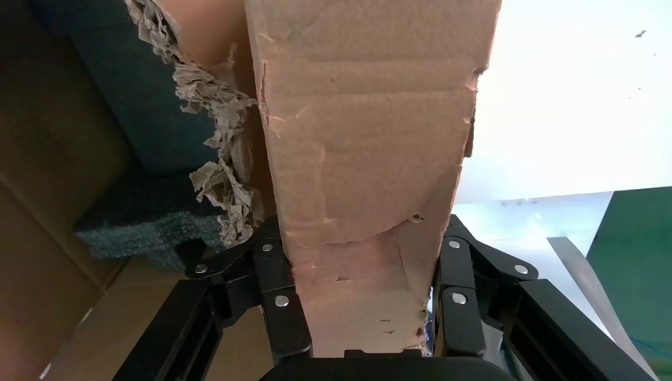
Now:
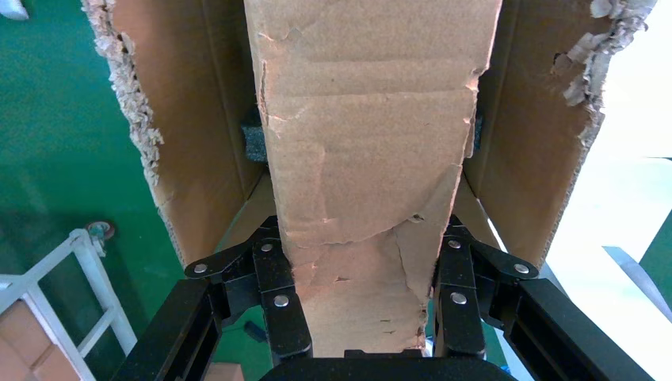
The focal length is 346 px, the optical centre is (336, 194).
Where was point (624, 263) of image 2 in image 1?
[565, 257]
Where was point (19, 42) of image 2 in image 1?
out of view
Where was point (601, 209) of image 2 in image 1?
[541, 205]
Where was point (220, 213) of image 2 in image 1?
[49, 326]
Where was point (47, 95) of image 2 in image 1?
out of view
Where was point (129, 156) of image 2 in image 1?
hidden
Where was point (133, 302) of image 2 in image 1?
hidden
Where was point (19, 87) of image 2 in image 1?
out of view
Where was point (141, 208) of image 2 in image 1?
hidden
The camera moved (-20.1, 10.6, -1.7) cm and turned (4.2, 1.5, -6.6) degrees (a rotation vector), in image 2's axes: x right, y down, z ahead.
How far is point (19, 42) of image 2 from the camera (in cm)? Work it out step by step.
Same point in image 1: out of view, so can't triangulate
Depth ≈ 101.9 cm
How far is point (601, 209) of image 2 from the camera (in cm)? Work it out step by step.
Same point in image 1: (541, 205)
Lens distortion: small
Corrected for the turn = (541, 205) rotated by (-4.2, -1.5, 6.6) degrees = (526, 253)
Disparity in x = 526 − 601 = -75 px
Pixels from centre = 526 − 336 = 190 px
Depth = (focal length × move right − pixels from centre × move ahead) / disparity = (346 × (-20.1) − 190 × (-1.7)) / (-75) = (-6954.6 − (-323)) / (-75) = -6631.6 / (-75) = 88.4 cm
